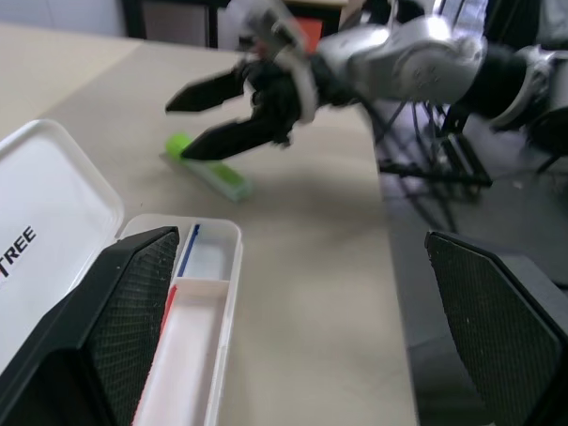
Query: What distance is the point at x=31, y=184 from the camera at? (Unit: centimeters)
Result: 20.0 centimeters.
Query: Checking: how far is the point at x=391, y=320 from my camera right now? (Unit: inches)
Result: 9.5 inches.
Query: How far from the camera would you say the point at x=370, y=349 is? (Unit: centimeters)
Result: 22.2 centimeters.
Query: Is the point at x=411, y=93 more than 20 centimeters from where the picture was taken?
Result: Yep.
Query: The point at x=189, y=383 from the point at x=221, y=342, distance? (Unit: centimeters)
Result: 2.7 centimeters.
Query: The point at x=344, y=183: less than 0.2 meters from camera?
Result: Nope.
